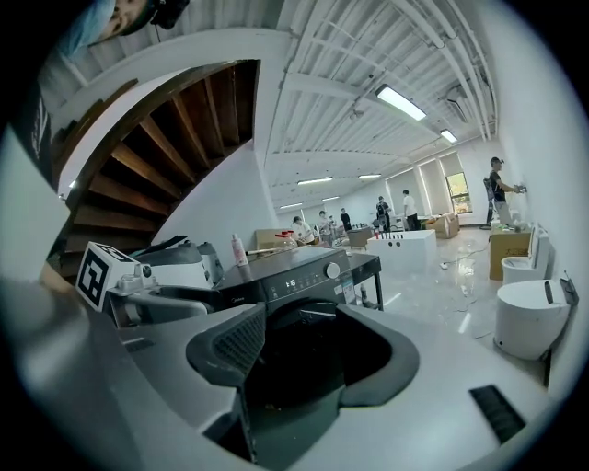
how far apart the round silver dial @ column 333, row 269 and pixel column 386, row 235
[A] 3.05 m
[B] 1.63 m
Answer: A
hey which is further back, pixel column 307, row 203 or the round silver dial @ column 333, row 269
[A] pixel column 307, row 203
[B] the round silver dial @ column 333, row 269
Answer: A
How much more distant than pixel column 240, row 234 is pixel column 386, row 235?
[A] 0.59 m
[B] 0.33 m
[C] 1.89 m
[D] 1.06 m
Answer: D
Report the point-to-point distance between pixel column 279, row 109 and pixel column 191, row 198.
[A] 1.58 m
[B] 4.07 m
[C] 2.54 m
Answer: A
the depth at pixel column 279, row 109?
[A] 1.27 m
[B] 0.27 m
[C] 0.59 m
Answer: A
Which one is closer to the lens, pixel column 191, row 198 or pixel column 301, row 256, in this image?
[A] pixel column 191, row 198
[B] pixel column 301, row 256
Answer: B
